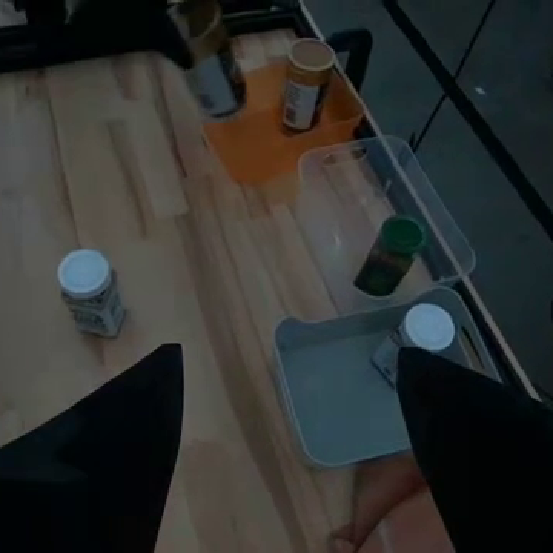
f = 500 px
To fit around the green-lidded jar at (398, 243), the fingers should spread 1.7 inches.
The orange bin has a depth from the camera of 25.7 inches.
